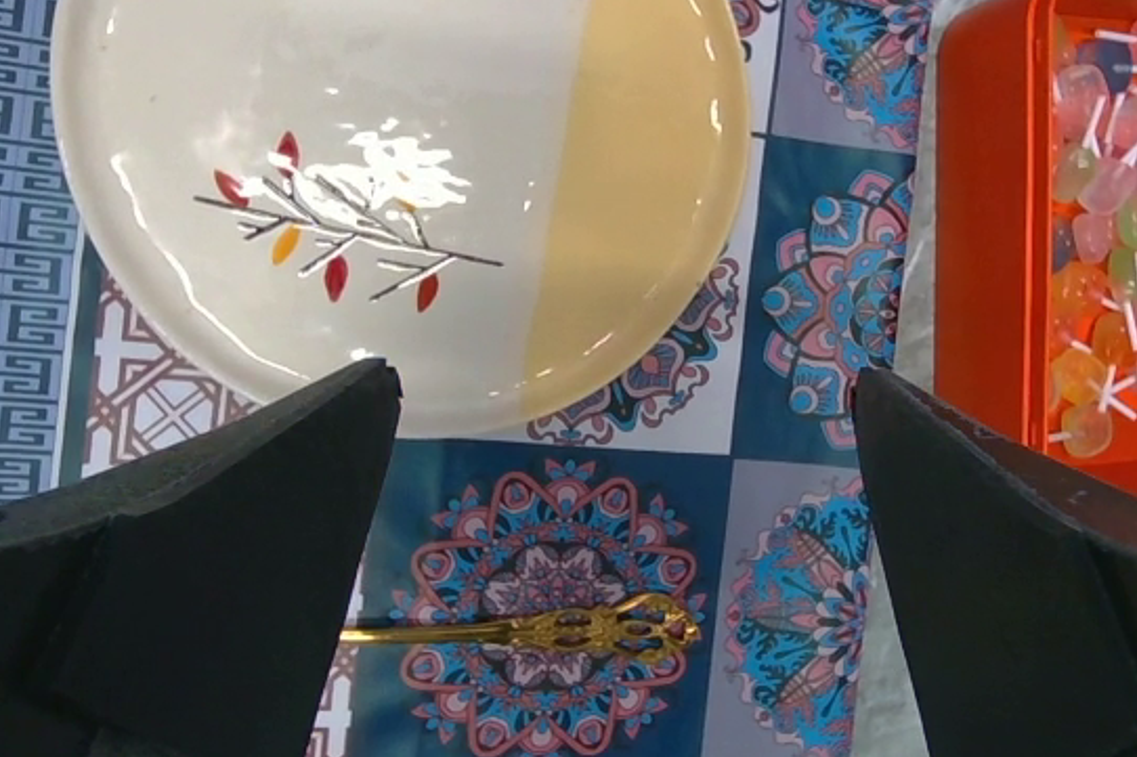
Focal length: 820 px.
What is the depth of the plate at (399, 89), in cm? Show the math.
Real size ≈ 20.9 cm
Opposite edges: (55, 107), (747, 107)
Size in pixels = 747 - 55 = 692 px
Distance = focal length × real size / size in pixels = 820 × 20.9 / 692 = 24.8 cm
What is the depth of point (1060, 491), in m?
0.089
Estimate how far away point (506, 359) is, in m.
0.268
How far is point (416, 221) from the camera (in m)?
0.260
